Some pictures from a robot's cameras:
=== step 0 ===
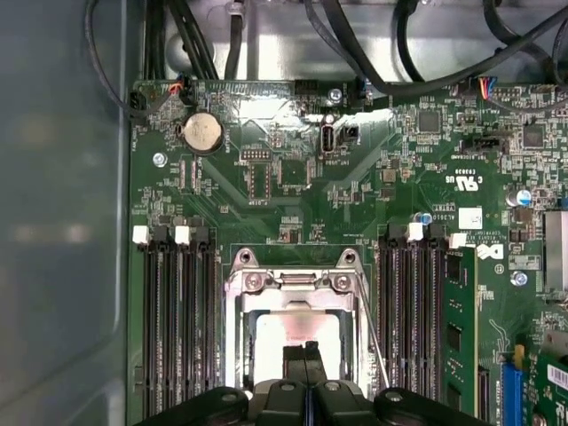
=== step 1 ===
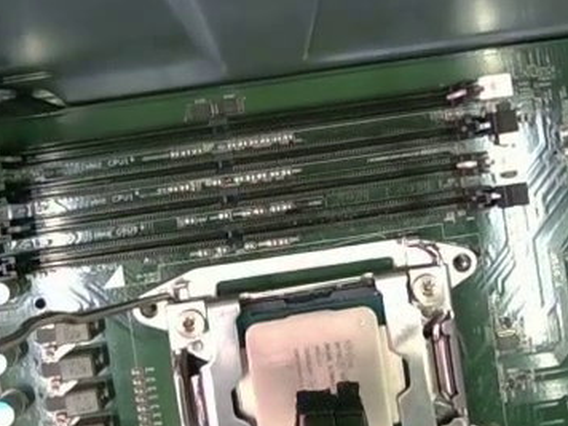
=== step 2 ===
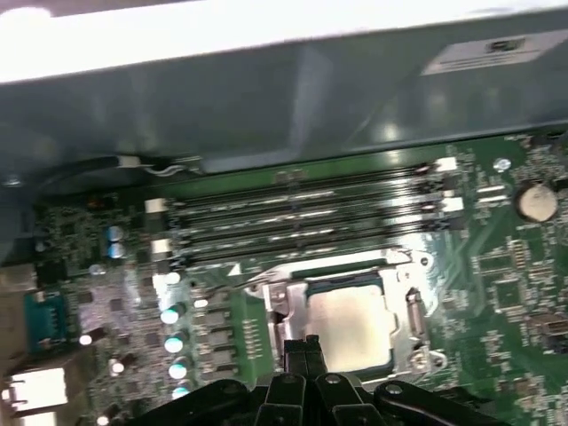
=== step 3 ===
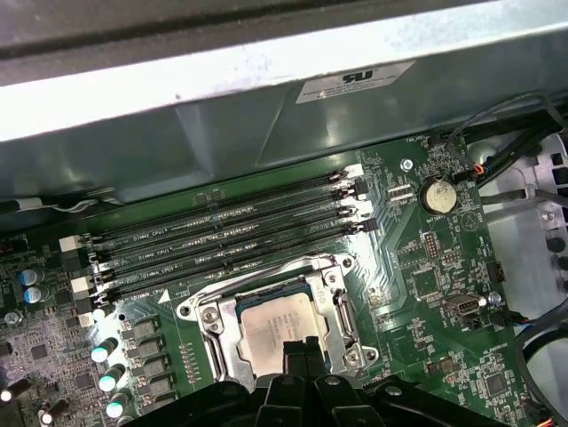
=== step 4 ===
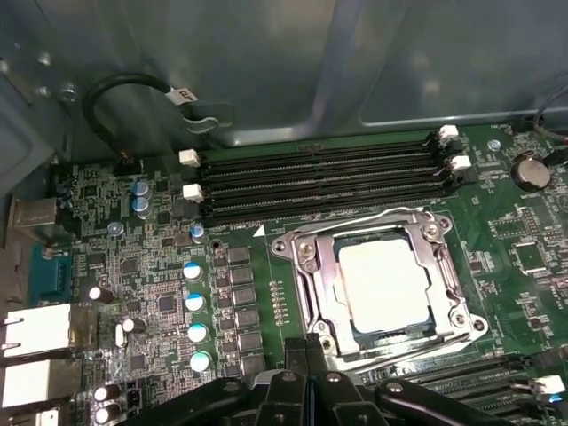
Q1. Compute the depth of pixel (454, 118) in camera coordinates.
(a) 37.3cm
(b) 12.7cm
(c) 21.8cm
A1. c

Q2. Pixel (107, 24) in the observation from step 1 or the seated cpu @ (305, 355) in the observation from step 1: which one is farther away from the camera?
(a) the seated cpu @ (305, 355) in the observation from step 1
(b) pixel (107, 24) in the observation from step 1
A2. a

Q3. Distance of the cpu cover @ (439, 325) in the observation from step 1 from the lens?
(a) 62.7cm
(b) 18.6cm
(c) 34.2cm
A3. b

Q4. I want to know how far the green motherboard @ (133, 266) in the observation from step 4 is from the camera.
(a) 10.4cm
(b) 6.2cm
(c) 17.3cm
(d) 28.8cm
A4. c

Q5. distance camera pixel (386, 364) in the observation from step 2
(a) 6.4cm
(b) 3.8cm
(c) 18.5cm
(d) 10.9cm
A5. c

